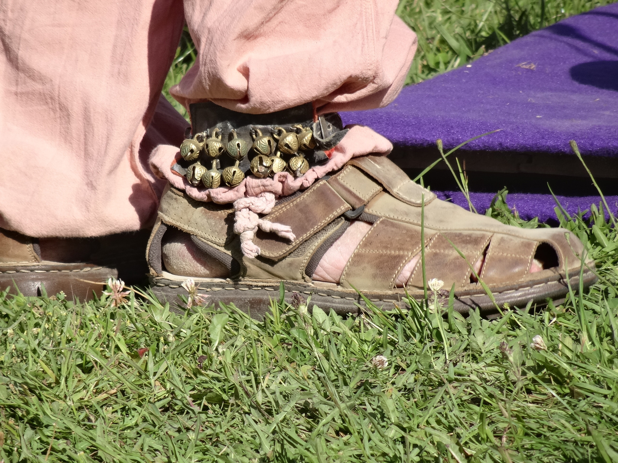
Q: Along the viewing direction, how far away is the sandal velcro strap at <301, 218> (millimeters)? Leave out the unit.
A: 594
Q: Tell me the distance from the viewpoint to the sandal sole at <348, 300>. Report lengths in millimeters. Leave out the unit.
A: 595
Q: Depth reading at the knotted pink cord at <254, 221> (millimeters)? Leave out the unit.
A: 586
